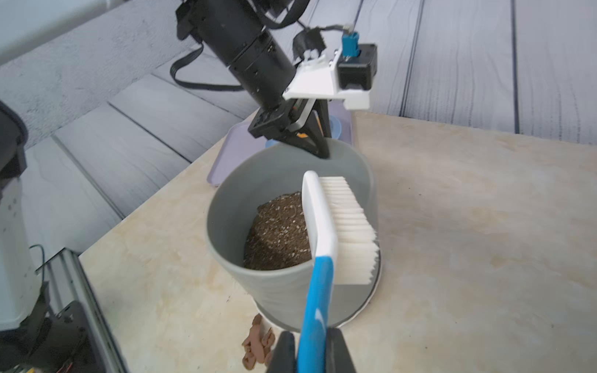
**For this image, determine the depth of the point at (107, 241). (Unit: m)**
Roughly 0.606 m from the viewpoint.

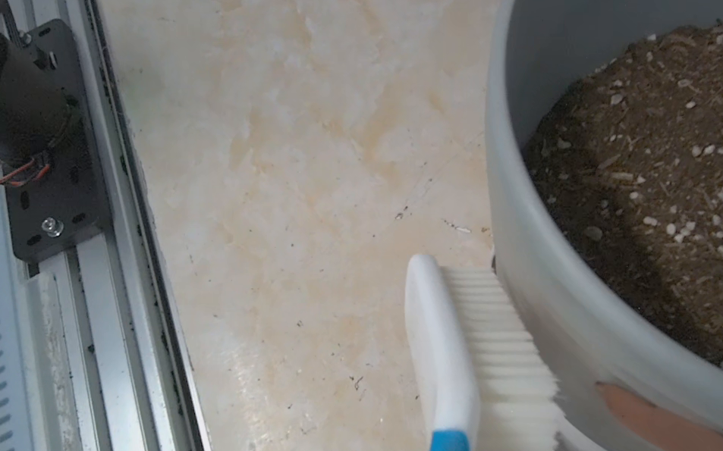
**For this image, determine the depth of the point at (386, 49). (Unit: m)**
Roughly 0.392 m from the viewpoint.

